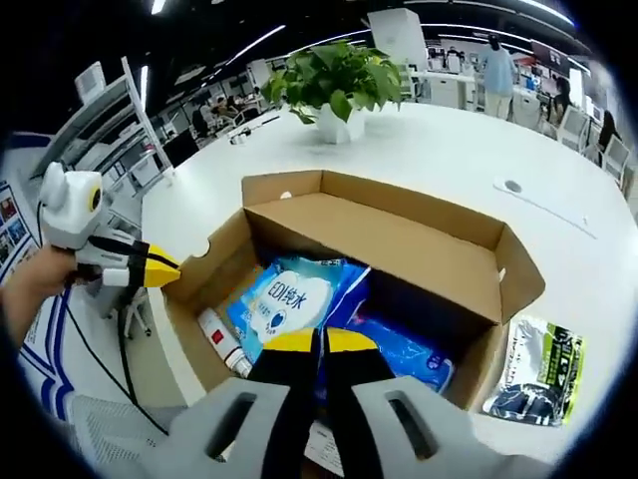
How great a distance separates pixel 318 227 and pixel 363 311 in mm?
93

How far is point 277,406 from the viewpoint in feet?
0.155

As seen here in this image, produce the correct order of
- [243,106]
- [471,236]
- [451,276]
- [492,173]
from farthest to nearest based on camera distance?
1. [243,106]
2. [492,173]
3. [471,236]
4. [451,276]

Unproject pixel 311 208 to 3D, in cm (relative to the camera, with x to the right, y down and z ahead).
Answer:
(-1.1, -3.6, 27.1)

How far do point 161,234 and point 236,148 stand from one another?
0.550 metres

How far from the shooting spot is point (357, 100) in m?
0.398

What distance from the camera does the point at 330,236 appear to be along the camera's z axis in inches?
7.51

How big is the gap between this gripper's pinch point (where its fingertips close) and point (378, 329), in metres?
0.058

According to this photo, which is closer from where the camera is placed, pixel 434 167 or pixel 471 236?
pixel 471 236

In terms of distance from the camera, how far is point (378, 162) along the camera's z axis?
42.8 cm

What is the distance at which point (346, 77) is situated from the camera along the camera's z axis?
38.7cm

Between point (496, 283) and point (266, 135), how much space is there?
0.976 metres

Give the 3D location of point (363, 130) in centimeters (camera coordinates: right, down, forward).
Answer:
(12.7, -31.0, 55.4)

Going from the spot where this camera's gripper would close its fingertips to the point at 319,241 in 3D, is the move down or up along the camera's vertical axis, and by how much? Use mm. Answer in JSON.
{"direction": "up", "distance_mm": 50}

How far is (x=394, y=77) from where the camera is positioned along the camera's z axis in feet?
1.346

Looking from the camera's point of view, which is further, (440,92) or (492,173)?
(440,92)

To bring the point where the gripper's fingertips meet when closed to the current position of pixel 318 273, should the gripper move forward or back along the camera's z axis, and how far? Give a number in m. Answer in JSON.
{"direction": "forward", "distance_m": 0.025}

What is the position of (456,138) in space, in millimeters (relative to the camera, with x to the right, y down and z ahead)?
(374, -269, 444)

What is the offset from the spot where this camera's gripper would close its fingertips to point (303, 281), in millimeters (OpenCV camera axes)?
(-24, -21, 26)

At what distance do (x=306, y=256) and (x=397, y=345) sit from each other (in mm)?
120

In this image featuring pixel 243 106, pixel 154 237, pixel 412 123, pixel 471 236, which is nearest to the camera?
pixel 471 236

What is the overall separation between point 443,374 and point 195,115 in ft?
21.860

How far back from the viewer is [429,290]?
12.2 centimetres

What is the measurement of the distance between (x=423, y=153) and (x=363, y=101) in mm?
183

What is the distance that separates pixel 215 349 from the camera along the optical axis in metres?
0.188

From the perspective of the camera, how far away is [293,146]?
63.5 cm

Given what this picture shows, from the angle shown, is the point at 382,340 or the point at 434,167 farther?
the point at 434,167
